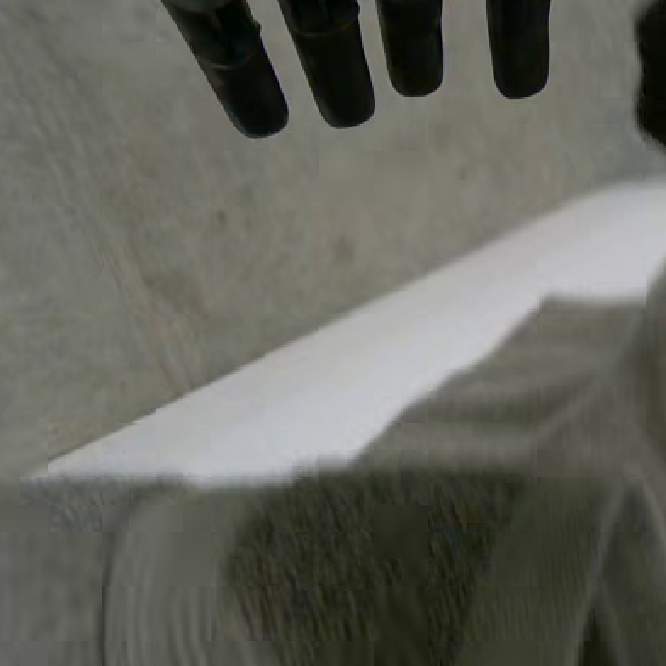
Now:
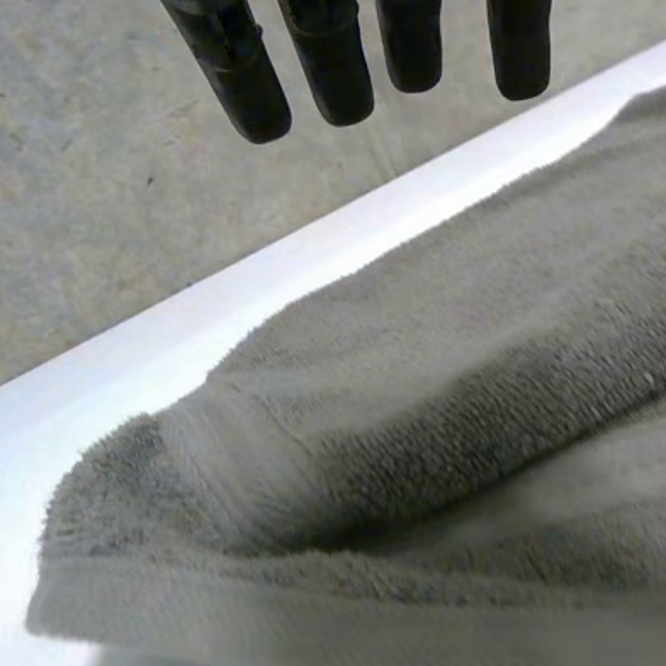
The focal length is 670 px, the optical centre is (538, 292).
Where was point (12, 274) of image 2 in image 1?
out of view
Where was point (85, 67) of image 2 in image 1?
out of view
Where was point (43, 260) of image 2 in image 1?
out of view
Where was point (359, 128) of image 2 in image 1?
[148, 343]
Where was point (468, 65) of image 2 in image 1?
[281, 274]
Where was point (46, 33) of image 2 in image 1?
out of view
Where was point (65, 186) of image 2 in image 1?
out of view
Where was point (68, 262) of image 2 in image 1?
out of view
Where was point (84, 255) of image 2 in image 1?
out of view
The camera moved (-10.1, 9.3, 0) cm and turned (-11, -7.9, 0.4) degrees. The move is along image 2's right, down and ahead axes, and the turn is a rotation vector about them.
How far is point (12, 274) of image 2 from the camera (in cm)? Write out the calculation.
Match in image 1: out of view, so can't triangulate
Depth: about 55.0 cm
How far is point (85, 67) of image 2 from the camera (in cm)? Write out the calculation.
Match in image 1: out of view, so can't triangulate
Depth: about 55.0 cm
